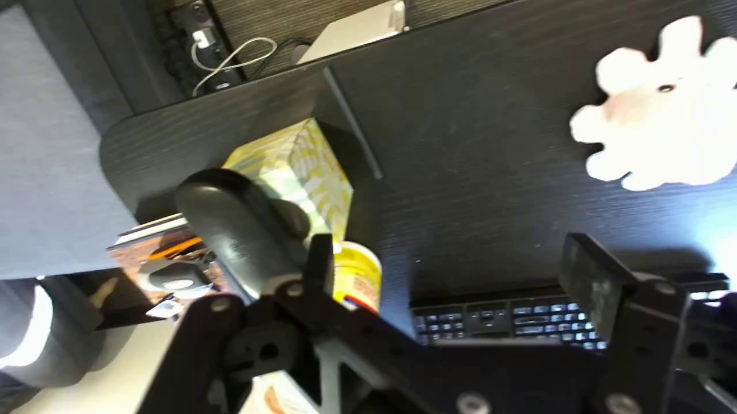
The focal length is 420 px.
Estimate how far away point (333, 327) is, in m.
0.092
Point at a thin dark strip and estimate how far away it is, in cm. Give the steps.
Position in the image: (352, 124)
Endpoints: (325, 67), (381, 178)
Size in the image = sqrt((381 - 325)**2 + (178 - 67)**2) = 124 px
Physical size ~ 15.1 cm
Depth = focal length * physical size / size in the image = 420 * 15.1 / 124 = 51.1 cm
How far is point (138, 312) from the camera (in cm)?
171.2
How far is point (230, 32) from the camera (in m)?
1.165
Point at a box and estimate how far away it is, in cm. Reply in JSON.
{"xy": [322, 172], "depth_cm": 47.3}
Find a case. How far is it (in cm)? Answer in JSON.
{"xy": [235, 224], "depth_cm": 39.4}
